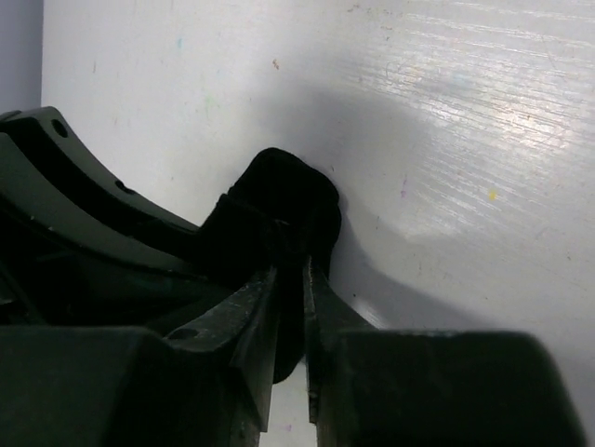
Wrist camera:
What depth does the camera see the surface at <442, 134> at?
Close to 13 cm.

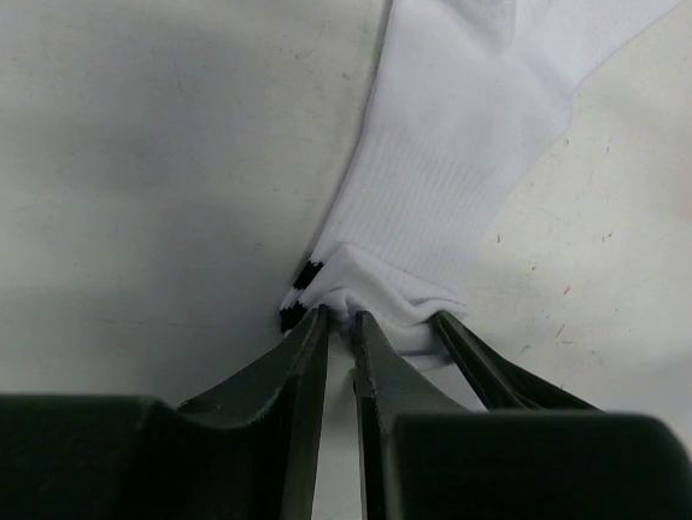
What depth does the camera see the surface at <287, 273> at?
Close to 15 cm.

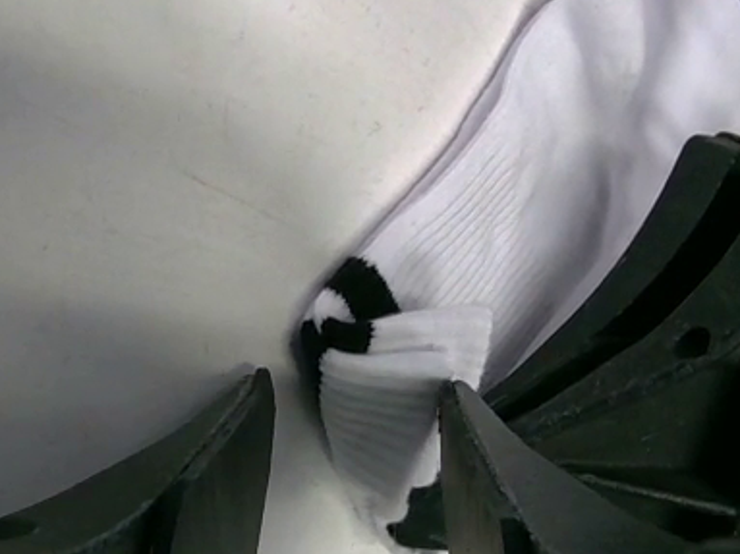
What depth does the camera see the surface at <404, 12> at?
Close to 16 cm.

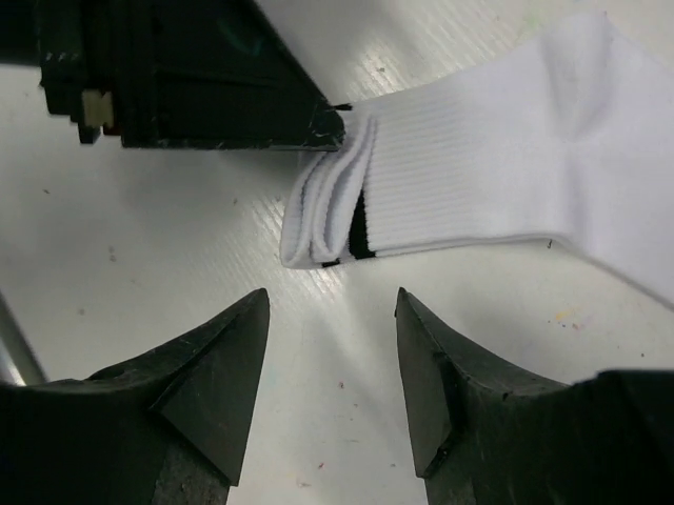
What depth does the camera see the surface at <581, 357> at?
Close to 18 cm.

